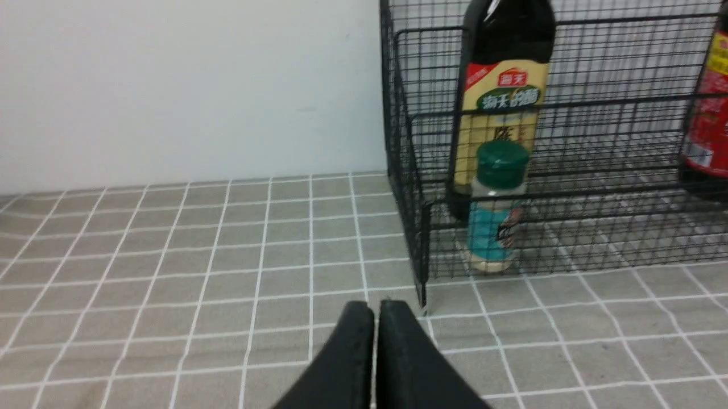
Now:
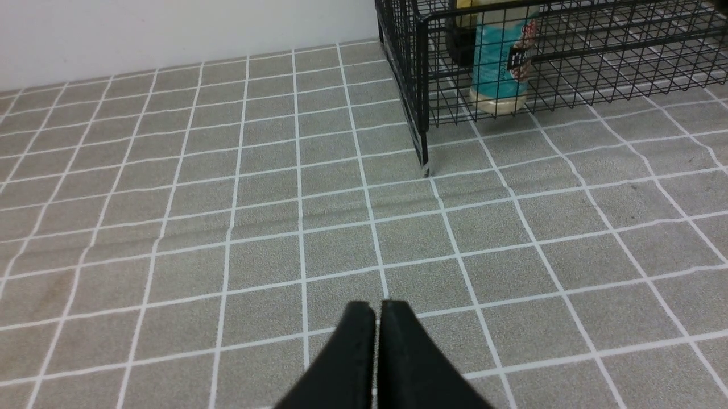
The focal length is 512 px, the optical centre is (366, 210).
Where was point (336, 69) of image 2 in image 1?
[348, 198]
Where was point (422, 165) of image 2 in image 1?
[421, 305]
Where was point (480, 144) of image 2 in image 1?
[472, 288]
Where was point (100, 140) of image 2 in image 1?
[134, 250]
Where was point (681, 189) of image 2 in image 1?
[645, 352]
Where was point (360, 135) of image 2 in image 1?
[367, 267]
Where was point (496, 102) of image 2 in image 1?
[486, 262]
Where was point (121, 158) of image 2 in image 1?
[153, 270]
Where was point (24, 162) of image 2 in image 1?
[64, 266]
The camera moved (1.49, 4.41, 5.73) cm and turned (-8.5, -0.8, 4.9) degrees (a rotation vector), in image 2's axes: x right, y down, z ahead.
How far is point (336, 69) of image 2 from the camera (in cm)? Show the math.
Same point in image 1: (348, 198)
Lens distortion: small
With the camera's turn undone = (348, 198) rotated by (8.5, 0.8, -4.9) degrees = (351, 123)
Shift in y = 123 - 69 = 54 px
Pixels from centre = 123 - 210 = -87 px
Depth = (focal length * move down - pixels from centre * move ahead) / shift = (512 * 4.41 - (-87) * 5.73) / 54 = (2257.92 - (-498.51)) / 54 = 2756.43 / 54 = 51.0 cm
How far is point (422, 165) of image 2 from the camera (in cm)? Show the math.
Same point in image 1: (421, 305)
Lens distortion: small
With the camera's turn undone = (421, 305) rotated by (8.5, 0.8, -4.9) degrees = (432, 223)
Shift in y = 223 - 165 = 58 px
Pixels from centre = 223 - 210 = 13 px
Depth = (focal length * move down - pixels from centre * move ahead) / shift = (512 * 4.41 - 13 * 5.73) / 58 = (2257.92 - 74.49) / 58 = 2183.43 / 58 = 37.6 cm
